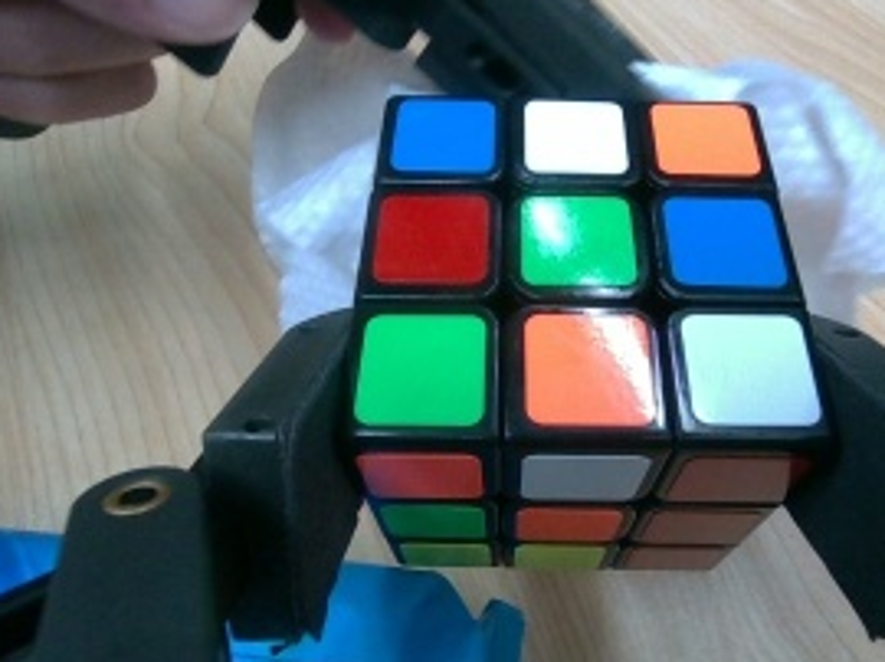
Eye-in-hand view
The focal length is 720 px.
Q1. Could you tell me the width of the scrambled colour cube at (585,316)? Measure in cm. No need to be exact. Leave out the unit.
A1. 5

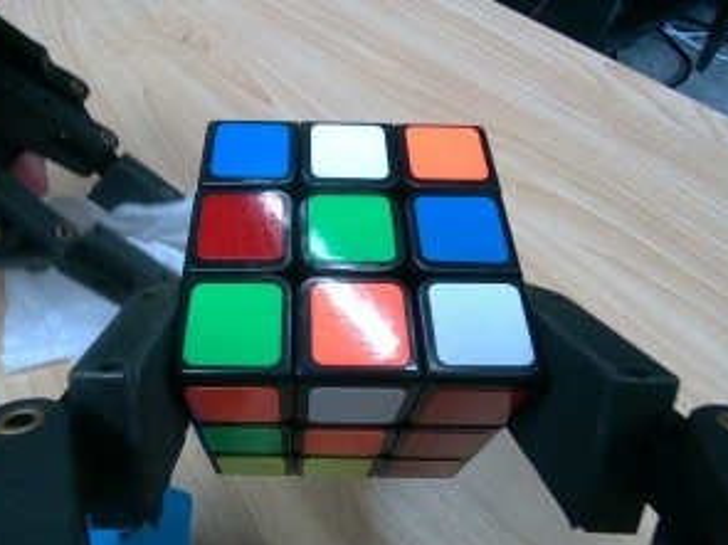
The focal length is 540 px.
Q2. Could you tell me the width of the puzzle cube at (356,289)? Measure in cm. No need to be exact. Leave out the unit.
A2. 5

